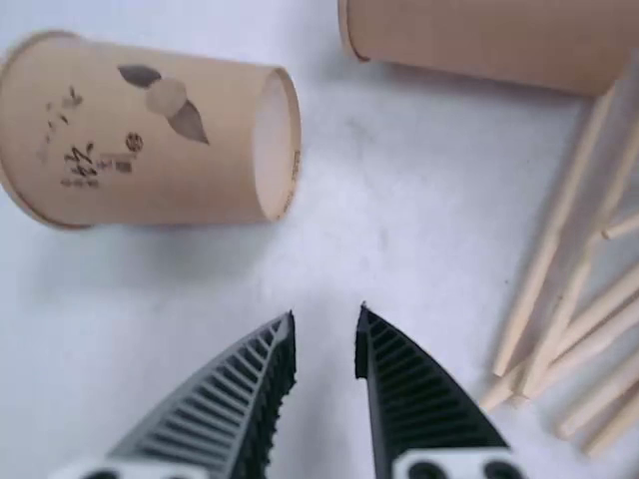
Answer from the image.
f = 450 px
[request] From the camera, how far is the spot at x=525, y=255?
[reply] The camera sees the spot at x=525, y=255 at a depth of 5.9 in.
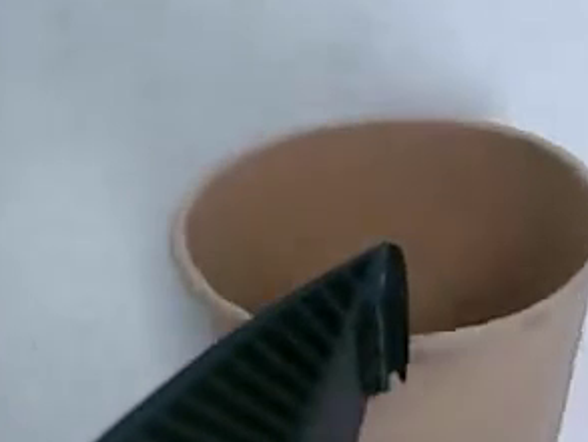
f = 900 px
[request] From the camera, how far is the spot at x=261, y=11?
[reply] The camera sees the spot at x=261, y=11 at a depth of 7.7 in.
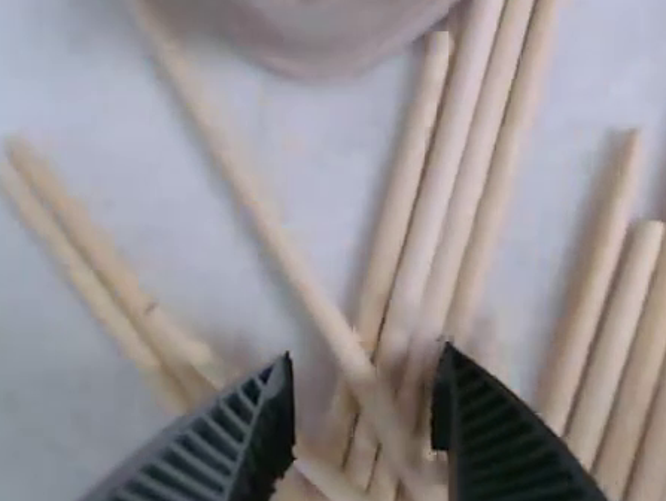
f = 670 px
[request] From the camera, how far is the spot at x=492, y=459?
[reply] The camera sees the spot at x=492, y=459 at a depth of 3.8 in.
